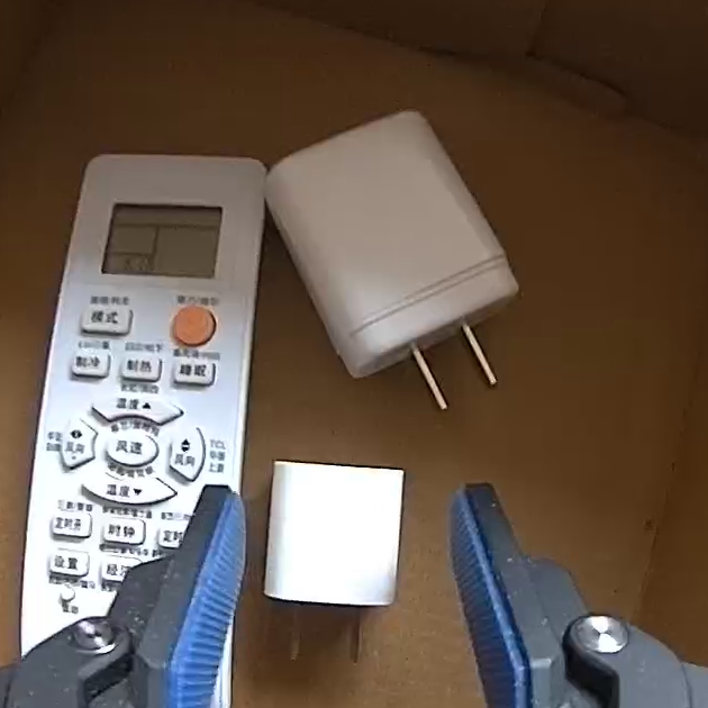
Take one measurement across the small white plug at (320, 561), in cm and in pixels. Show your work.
Physical size: about 2.7 cm
Edge pixels: (263, 557), (398, 567)
Size in pixels = sqrt((398 - 263)^2 + (567 - 557)^2) = 135 px
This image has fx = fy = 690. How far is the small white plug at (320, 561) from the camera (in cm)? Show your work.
Distance from the camera = focal length * physical size / size in pixels = 690 * 2.7 / 135 = 13.8 cm
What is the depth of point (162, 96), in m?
0.177
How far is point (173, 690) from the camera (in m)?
0.073
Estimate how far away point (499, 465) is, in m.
0.165
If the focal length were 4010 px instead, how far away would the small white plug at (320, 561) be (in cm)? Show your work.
Distance from the camera = focal length * physical size / size in pixels = 4010 * 2.7 / 135 = 80.2 cm
